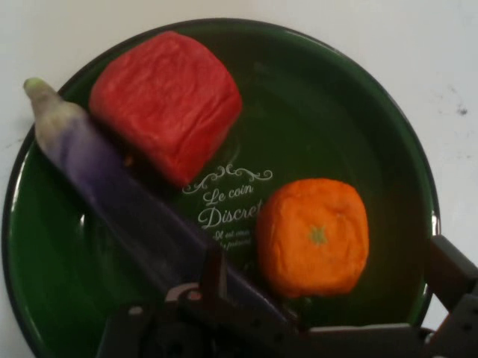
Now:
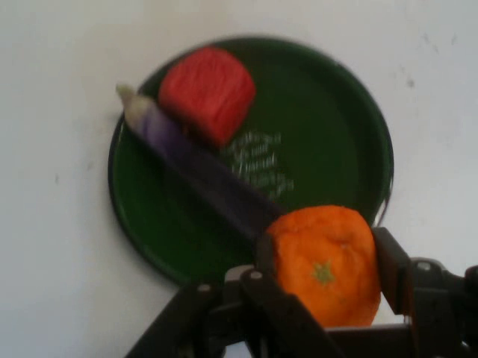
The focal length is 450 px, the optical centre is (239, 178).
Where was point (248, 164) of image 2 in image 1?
[222, 213]
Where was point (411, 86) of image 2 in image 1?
[464, 113]
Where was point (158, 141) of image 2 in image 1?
[83, 175]
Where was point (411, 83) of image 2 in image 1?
[463, 112]
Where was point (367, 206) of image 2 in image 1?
[398, 297]
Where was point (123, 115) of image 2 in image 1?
[33, 128]
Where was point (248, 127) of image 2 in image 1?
[226, 157]
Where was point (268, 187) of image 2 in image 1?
[248, 249]
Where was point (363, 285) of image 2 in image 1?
moved
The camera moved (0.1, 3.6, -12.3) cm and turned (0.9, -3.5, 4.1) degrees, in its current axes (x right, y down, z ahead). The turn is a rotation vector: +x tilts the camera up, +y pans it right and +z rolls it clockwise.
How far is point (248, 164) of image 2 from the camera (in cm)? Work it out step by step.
In image 1: (222, 213)
Lens distortion: small
Without the rotation = (222, 213) rotated by (-0.9, 3.5, -4.1) degrees = (252, 220)
Disparity in y = 220 - 164 = 56 px
Pixels from centre = 220 - 178 = 42 px
Depth = (focal length * move down - pixels from centre * move ahead) / disparity = (450 * 3.6 - 42 * (-12.3)) / 56 = (1620 - (-516.6)) / 56 = 2136.6 / 56 = 38.2 cm
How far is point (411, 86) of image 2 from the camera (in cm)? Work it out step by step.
In image 1: (464, 113)
Lens distortion: small
Without the rotation = (464, 113) rotated by (-0.9, 3.5, -4.1) degrees = (494, 101)
Disparity in x = 494 - 411 = 83 px
Pixels from centre = 494 - 239 = 255 px
Depth = (focal length * move right - pixels from centre * move ahead) / disparity = (450 * 0.1 - 255 * (-12.3)) / 83 = (45 - (-3136.5)) / 83 = 3181.5 / 83 = 38.3 cm
